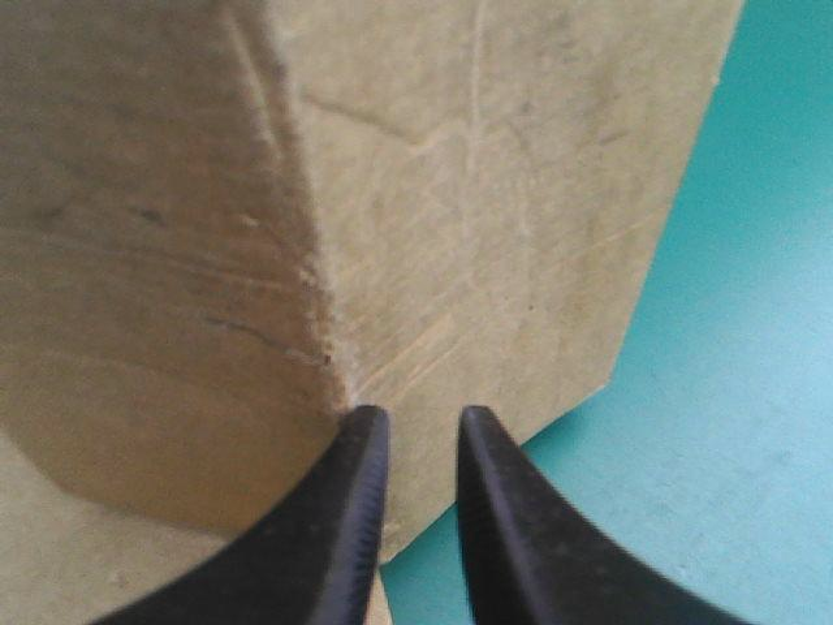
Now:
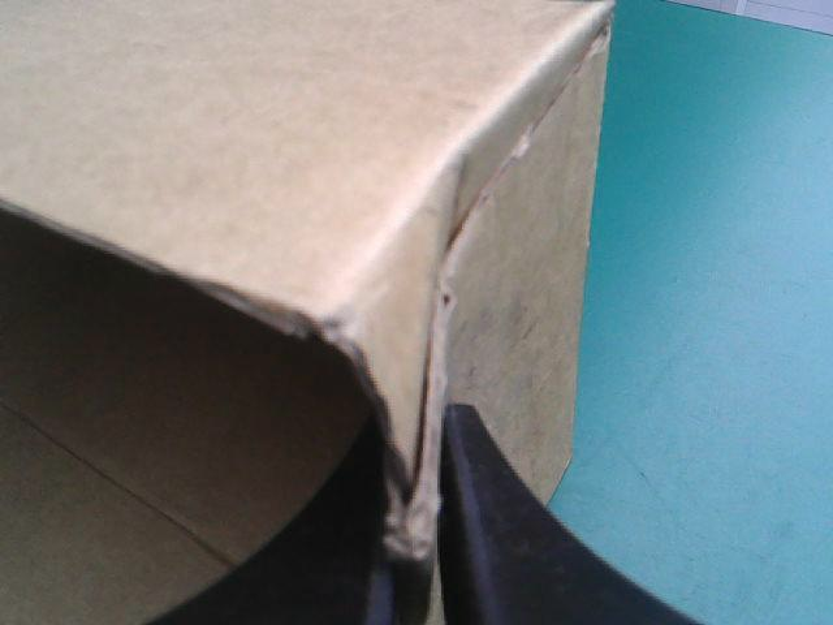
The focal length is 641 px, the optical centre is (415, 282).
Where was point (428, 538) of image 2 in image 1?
moved
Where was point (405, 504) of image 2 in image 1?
moved
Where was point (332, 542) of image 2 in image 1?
on the gripper
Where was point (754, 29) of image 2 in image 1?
out of view
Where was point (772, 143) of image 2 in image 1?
out of view
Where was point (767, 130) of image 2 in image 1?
out of view
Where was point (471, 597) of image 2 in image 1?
on the gripper
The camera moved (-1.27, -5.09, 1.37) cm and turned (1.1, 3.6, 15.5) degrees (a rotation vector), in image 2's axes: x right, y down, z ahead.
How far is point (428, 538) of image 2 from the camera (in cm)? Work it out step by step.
In image 1: it moved, so can't triangulate
Depth ≈ 8.4 cm
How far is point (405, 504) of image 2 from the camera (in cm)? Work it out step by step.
In image 1: it moved, so can't triangulate
Depth ≈ 8.3 cm
